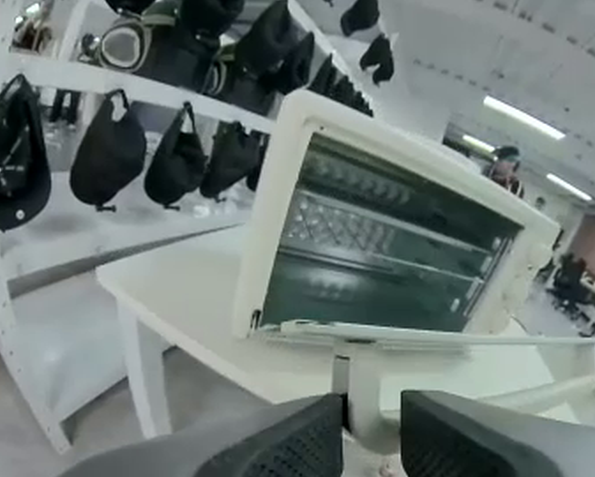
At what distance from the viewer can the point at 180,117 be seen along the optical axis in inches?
27.00

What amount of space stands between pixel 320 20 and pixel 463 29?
189.6 centimetres

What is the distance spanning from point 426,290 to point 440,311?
0.06 metres

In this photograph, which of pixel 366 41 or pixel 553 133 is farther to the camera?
pixel 553 133

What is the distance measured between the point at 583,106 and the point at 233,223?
13.862ft

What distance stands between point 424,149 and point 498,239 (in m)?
0.22

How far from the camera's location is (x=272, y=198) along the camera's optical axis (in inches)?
9.44

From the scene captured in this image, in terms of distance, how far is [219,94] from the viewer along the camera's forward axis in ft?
3.11

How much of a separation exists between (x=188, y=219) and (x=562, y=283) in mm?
6704

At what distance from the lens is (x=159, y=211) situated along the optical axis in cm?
85.6

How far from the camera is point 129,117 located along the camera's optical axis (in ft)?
1.77

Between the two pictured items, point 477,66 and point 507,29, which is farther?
point 477,66

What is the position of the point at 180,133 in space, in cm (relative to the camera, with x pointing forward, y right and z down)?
(70.8, -31.9, -28.1)

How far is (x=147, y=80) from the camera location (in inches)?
23.04

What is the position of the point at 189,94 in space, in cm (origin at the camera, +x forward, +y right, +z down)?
(70.3, -30.6, -39.1)

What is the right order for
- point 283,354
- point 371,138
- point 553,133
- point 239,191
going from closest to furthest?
point 371,138 → point 283,354 → point 239,191 → point 553,133

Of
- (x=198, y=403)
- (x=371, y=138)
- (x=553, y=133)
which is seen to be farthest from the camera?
(x=553, y=133)

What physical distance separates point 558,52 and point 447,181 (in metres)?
3.26

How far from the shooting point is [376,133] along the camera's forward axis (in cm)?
22.3

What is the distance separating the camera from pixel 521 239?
0.30 metres

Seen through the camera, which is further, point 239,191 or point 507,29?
point 507,29

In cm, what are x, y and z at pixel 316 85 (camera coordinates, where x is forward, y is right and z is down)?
(115.7, 6.4, -70.0)

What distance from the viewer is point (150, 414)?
475 mm
